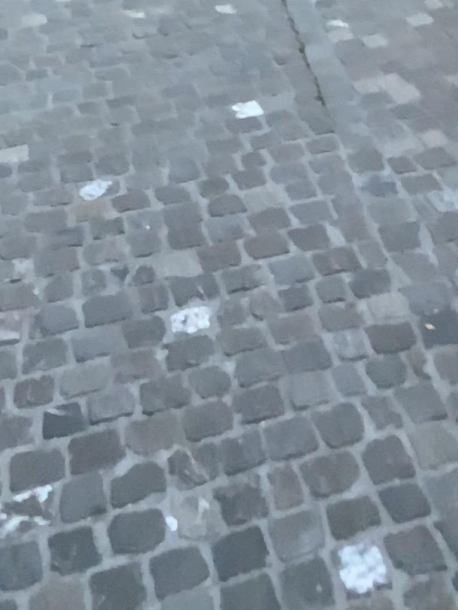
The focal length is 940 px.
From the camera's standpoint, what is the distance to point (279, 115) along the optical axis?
2.72 metres

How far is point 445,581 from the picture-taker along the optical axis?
1508 millimetres

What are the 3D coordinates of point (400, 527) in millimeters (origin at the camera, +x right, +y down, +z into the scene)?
(284, 364, 1594)

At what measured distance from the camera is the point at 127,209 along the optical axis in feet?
7.87

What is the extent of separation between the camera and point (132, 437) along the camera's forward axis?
180 centimetres

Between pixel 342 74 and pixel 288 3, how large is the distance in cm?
64

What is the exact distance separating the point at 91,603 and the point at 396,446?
579mm

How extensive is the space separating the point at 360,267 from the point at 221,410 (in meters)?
0.52

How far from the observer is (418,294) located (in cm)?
205

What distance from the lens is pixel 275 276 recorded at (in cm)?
214

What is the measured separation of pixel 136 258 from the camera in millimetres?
2231

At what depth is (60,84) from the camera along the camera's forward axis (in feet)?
9.89

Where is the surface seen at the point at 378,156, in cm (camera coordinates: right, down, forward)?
(40, -40, 250)

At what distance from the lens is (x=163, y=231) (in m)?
2.31

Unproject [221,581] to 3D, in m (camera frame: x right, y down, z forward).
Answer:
(-0.01, 0.43, 1.55)
